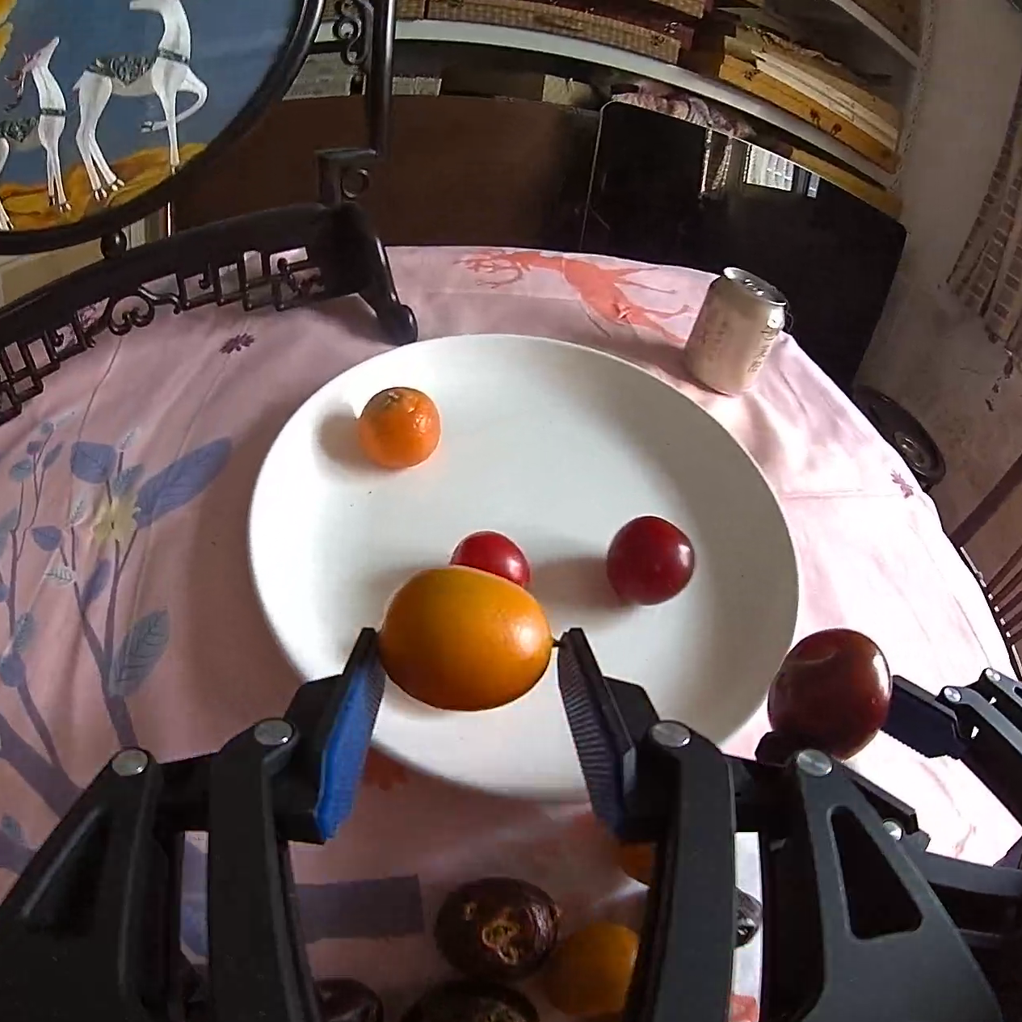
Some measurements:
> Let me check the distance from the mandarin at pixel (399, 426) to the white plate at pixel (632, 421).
approx. 14.2 centimeters
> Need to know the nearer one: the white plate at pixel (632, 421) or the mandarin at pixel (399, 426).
the mandarin
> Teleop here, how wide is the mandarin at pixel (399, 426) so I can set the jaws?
approx. 4.1 centimeters
